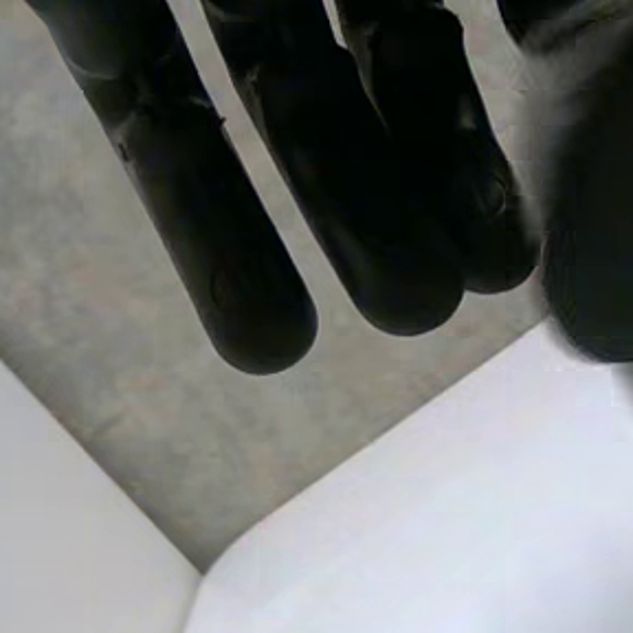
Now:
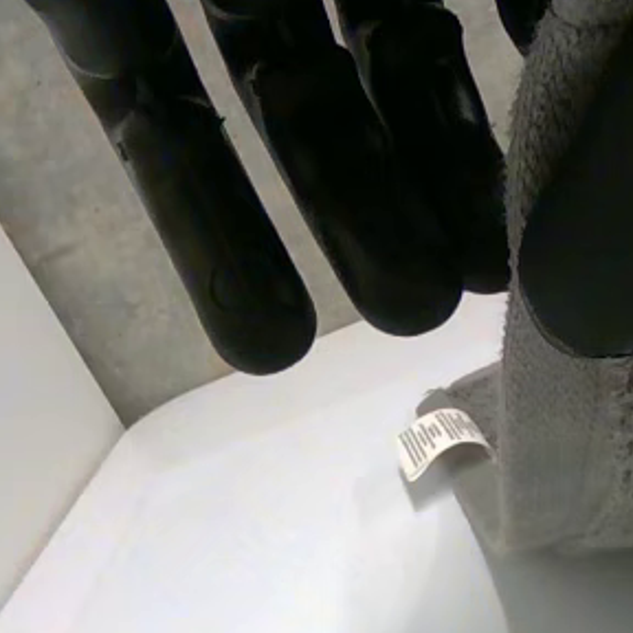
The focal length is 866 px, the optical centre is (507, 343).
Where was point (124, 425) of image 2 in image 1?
[201, 572]
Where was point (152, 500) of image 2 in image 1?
out of view
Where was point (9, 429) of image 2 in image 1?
[99, 606]
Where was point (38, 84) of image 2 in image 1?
[56, 273]
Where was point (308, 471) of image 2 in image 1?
[389, 589]
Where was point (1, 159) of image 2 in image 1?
[36, 350]
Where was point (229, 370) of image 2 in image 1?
[288, 496]
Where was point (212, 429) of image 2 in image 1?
[286, 561]
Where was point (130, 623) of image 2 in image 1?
out of view
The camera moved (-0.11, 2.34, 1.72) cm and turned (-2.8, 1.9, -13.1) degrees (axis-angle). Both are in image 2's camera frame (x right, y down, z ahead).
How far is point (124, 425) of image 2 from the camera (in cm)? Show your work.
In image 1: (201, 572)
Lens distortion: small
Corrected for the turn = (201, 572) rotated by (2.8, -1.9, 13.1) degrees = (132, 452)
Parallax in y = 452 - 425 = 27 px
Pixels from centre = 452 - 343 = 109 px
Depth = (focal length * move down - pixels from centre * move ahead) / parallax = (866 * 2.34 - 109 * 1.72) / 27 = (2026.44 - 187.48) / 27 = 1838.96 / 27 = 68.1 cm
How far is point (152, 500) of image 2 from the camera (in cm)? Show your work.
In image 1: out of view, so can't triangulate
Estimated depth ~ 50.4 cm
